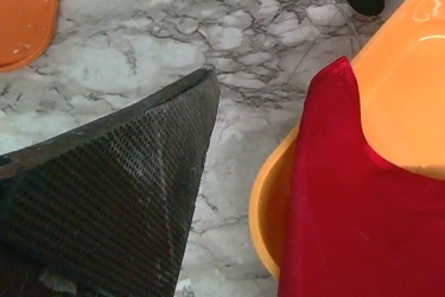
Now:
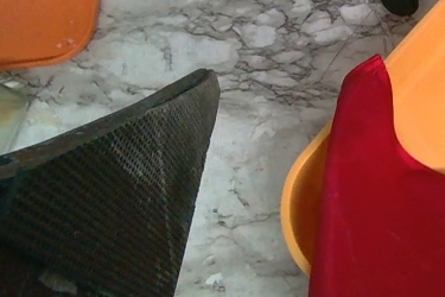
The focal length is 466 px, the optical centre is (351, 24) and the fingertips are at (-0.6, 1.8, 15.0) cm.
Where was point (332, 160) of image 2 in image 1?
[301, 163]
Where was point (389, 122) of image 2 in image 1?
[357, 123]
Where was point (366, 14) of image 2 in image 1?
[332, 15]
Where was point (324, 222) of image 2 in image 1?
[292, 225]
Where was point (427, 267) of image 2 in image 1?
[397, 266]
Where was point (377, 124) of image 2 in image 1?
[345, 124]
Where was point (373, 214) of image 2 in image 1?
[342, 215]
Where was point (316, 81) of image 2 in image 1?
[283, 82]
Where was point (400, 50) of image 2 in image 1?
[367, 50]
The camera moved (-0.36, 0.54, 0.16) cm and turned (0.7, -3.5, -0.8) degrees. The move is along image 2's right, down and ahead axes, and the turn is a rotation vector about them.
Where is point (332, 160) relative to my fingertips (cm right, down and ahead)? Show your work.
Same point in image 1: (301, 163)
Lens distortion: small
With the camera's turn undone = (301, 163) rotated by (-0.7, 3.5, 0.8) degrees = (328, 168)
Disparity in y = 168 - 160 = 8 px, too small to triangulate
Depth by eye ≈ 28.5 cm
Right of the camera = (x - centre x) * depth / focal length = (332 - 351) * 28.5 / 466 = -1.2 cm
Down from the camera = (y - centre y) * depth / focal length = (160 - 24) * 28.5 / 466 = 8.3 cm
From the fingertips = (right, down, depth) - fingertips = (-1.2, 8.3, 28.5) - (-0.6, 1.8, 15.0) = (-0.6, 6.5, 13.5) cm
Between the fingers? no
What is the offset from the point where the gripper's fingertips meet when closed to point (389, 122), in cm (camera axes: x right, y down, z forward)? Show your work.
Same point in image 1: (357, 123)
Lens distortion: small
With the camera's turn undone = (357, 123) rotated by (-0.7, 3.5, 0.8) degrees = (384, 130)
Disparity in y = 130 - 122 = 8 px, too small to triangulate
Depth by eye ≈ 33.2 cm
Right of the camera = (x - centre x) * depth / focal length = (389 - 351) * 33.2 / 466 = 2.7 cm
Down from the camera = (y - centre y) * depth / focal length = (122 - 24) * 33.2 / 466 = 7.0 cm
From the fingertips = (right, down, depth) - fingertips = (2.7, 7.0, 33.2) - (-0.6, 1.8, 15.0) = (3.3, 5.2, 18.2) cm
Between the fingers? no
